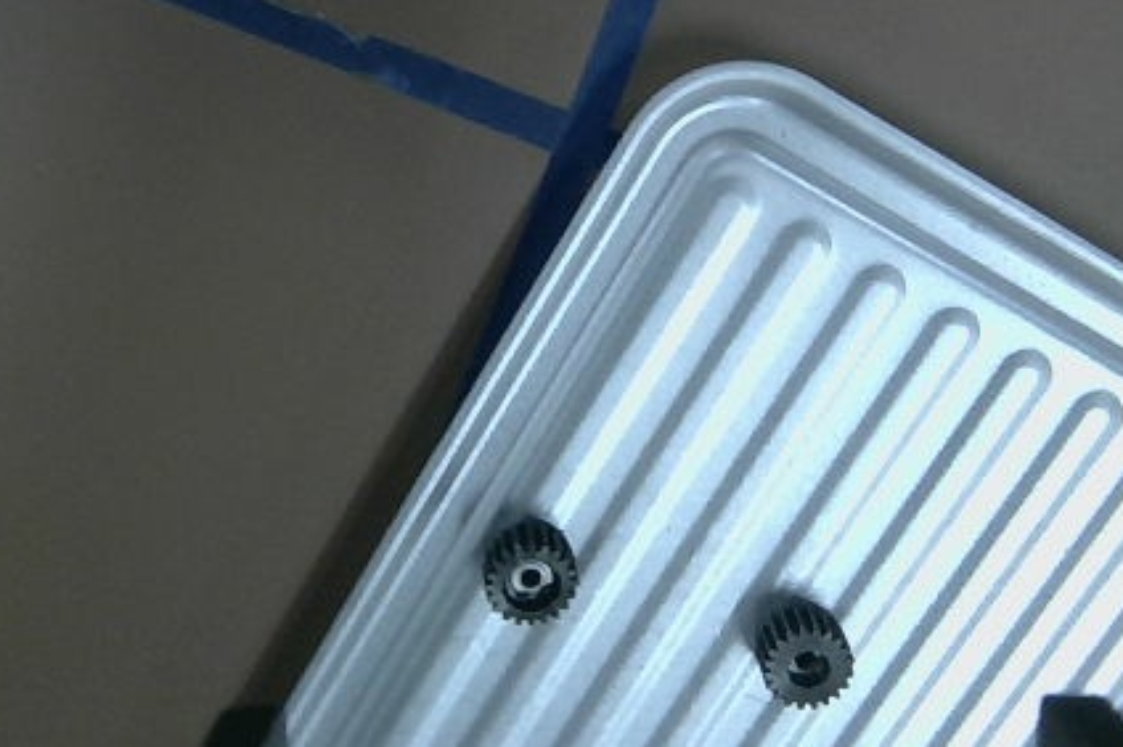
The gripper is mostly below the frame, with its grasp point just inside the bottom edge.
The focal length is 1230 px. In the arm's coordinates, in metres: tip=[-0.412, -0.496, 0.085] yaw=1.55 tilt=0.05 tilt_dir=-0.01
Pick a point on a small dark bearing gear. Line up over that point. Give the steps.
Small dark bearing gear: pixel (525, 562)
Spot straight below the gripper: (618, 462)
Gap right in the picture ≈ -0.021 m
Gap up in the picture ≈ -0.022 m
Picture right, in the arm's axes = (cos(yaw), sin(yaw)) = (cos(1.55), sin(1.55)) = (0.021, 1.000)
Picture up, in the arm's axes = (-sin(yaw), cos(yaw)) = (-1.000, 0.021)
Move = gap right * picture right + gap up * picture up = -0.021 * (0.021, 1.000) + (-0.022) * (-1.000, 0.021) = (0.022, -0.021) m
New position = tip + move = (-0.412, -0.496) + (0.022, -0.021) = (-0.390, -0.517) m
Length of the move = sqrt(0.022^2 + (-0.021)^2) = 0.030 m
Lined up before the move (within 0.02 m)? 0.030 >= 0.02, so no
